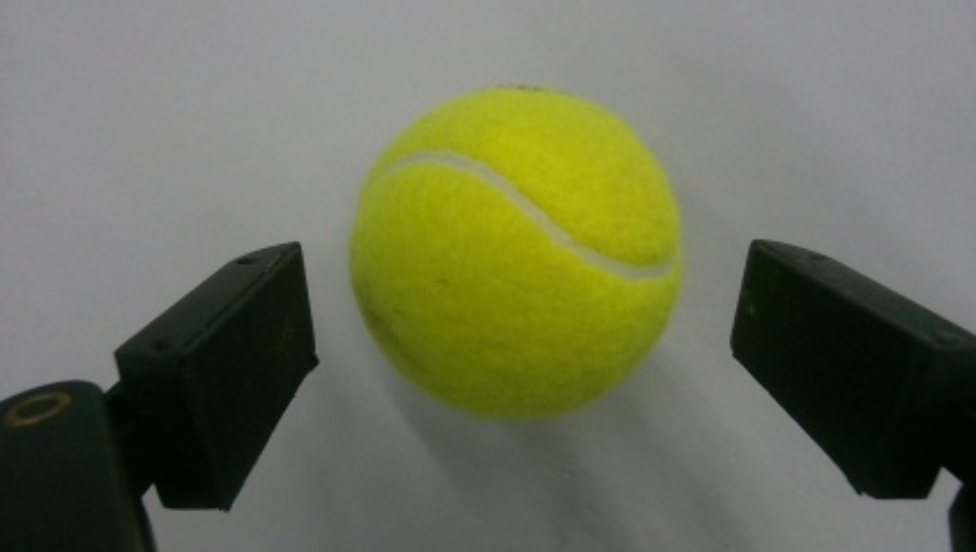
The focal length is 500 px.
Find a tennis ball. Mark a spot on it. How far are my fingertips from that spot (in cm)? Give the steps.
Where the fingertips would meet: pixel (526, 304), depth ≈ 11.2 cm
Tennis ball: pixel (516, 249), depth ≈ 7.5 cm
Forward = object depth − fingertip depth = 7.5 − 11.2 = -3.7 cm
Right of the fingertips ≈ -0.4 cm
Down from the fingertips ≈ -1.0 cm
Total distance = √(forward² + right² + down²) = √((-3.7)² + (-0.4)² + (-1.0)²) = 3.9 cm
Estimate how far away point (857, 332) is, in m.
0.071
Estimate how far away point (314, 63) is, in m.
0.151
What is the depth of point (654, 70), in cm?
15.0
